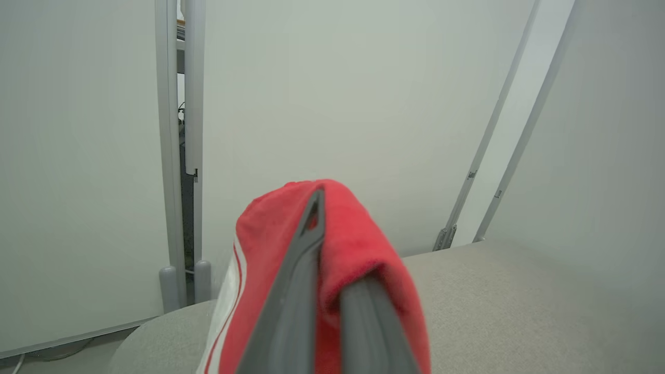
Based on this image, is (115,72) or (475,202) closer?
(115,72)

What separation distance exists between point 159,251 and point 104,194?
7.10 inches

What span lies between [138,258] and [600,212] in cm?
127.0

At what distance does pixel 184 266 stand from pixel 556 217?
3.797 feet

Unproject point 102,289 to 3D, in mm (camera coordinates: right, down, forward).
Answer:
(-528, 242, 563)

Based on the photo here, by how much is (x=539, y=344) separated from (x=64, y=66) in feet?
3.111

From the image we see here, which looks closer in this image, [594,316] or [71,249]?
[71,249]

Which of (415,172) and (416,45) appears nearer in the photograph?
(416,45)

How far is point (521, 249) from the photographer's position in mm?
791

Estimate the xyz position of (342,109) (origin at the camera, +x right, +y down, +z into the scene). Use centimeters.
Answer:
(3.1, -19.6, 65.9)

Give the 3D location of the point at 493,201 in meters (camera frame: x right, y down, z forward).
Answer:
(0.675, 0.067, 1.040)

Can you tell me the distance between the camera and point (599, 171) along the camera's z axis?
2.366 ft

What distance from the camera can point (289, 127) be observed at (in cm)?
61.3

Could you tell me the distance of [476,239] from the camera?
3.689ft

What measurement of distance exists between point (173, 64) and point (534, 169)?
1.116m

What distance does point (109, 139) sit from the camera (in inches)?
17.97

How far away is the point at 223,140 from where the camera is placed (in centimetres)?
55.6

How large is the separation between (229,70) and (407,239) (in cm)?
92.0

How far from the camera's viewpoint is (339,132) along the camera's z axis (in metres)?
0.687

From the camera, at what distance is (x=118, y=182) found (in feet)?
1.617

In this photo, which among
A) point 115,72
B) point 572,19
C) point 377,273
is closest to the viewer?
point 377,273

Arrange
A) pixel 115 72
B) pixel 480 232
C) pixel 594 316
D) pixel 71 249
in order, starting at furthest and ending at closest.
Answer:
pixel 480 232, pixel 594 316, pixel 71 249, pixel 115 72

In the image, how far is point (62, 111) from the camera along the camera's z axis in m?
0.405
